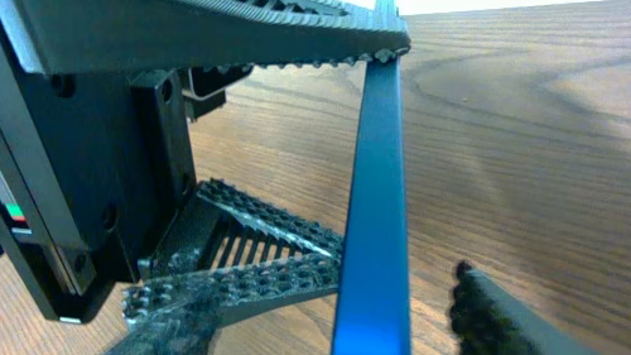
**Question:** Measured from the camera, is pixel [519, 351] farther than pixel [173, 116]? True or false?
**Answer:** False

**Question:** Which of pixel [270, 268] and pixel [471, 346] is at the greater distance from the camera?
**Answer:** Pixel [270, 268]

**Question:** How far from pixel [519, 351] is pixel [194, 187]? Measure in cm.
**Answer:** Roughly 13.8 cm

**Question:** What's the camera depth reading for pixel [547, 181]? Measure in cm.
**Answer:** Roughly 26.7 cm

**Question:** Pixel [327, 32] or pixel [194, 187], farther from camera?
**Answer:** Pixel [194, 187]

